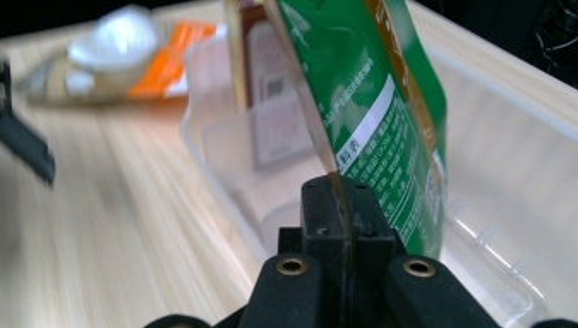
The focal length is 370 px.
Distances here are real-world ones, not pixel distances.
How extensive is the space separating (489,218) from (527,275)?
0.126 feet

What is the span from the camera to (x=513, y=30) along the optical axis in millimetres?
1161

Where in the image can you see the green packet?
(371, 102)

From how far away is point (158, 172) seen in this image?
0.28 m

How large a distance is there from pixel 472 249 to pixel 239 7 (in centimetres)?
19.8

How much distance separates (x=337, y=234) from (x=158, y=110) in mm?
290

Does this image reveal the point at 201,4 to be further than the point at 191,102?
Yes

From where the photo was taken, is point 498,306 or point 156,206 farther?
point 156,206

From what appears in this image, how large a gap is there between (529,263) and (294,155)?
16.6 cm

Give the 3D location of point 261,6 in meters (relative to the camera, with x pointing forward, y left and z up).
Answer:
(0.195, 0.014, 0.081)

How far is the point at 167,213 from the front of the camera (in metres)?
0.25

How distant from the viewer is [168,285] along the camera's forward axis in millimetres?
216

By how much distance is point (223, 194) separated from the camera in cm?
20.9

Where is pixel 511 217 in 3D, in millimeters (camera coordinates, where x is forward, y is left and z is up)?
(216, -132, -32)

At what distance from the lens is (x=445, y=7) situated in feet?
4.27

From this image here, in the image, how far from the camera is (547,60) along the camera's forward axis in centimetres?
148.7

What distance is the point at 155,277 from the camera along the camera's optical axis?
22.0 centimetres

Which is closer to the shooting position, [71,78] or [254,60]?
[254,60]
